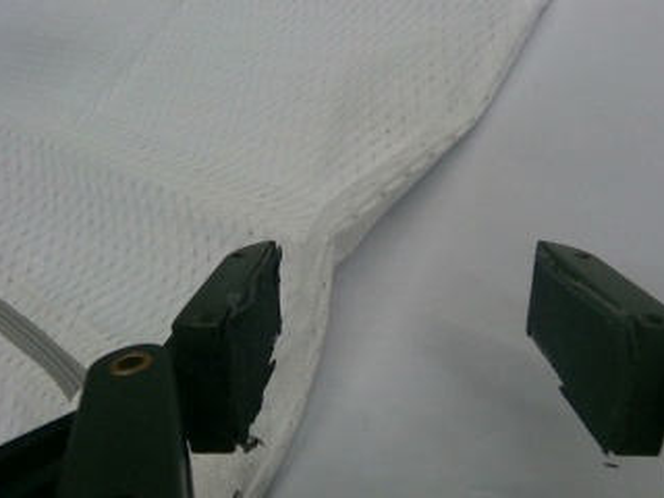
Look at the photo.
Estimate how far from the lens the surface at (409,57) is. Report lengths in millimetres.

around 197 mm

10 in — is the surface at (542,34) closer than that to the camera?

yes

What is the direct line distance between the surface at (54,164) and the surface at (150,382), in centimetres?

around 19.9 cm

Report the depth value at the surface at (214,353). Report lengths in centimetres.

around 7.1 cm

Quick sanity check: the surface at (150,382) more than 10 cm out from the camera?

no

